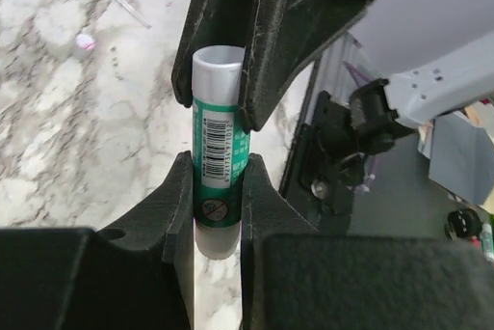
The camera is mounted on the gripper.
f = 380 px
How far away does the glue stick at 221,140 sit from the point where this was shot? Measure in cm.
about 11.5 cm
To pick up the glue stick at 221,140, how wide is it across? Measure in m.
about 0.018 m
